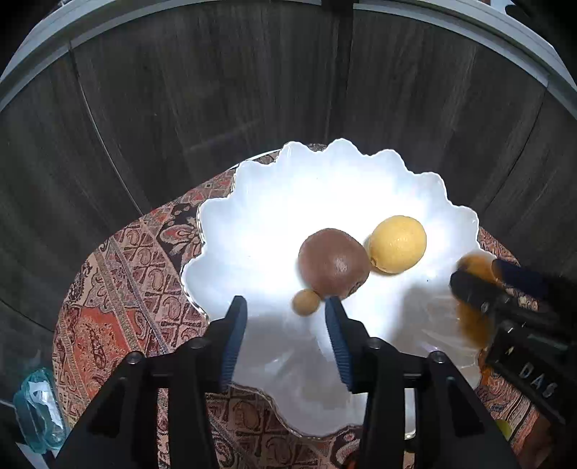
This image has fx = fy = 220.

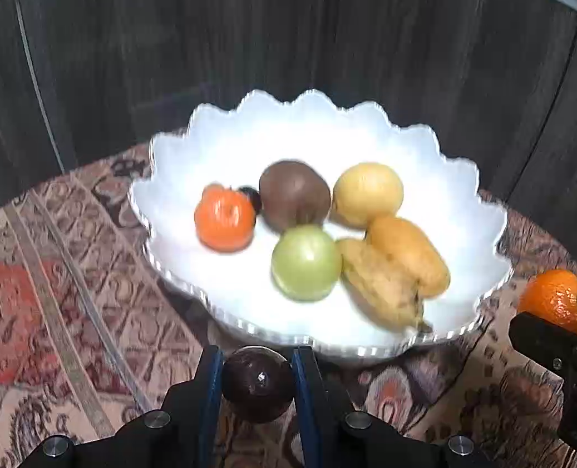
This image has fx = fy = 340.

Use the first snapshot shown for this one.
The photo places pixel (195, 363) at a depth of 6.5 centimeters.
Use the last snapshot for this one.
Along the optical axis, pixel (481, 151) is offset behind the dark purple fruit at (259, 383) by 29.6 centimeters.
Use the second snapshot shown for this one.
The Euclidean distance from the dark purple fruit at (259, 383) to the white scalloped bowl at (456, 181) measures 26.8 centimeters.
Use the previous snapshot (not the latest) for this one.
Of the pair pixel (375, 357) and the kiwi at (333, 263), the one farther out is the kiwi at (333, 263).
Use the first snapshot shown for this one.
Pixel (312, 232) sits 23.4 centimeters from the camera.
